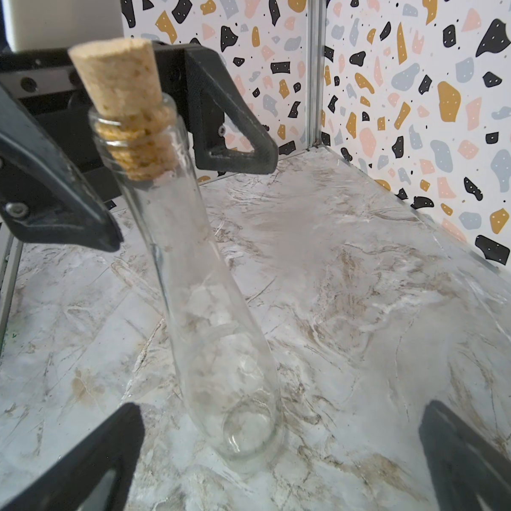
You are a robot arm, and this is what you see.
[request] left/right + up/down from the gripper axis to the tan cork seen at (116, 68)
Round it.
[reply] You'd move 5 cm to the left and 10 cm up.
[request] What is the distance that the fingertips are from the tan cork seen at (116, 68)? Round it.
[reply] Around 11 cm, I'd say.
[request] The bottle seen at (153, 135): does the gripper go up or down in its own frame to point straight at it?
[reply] In the gripper frame, the vertical direction toward the bottle seen at (153, 135) is up.
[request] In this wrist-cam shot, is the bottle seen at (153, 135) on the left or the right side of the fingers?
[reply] Left, that's it.
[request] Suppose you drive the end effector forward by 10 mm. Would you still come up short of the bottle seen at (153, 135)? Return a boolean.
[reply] True
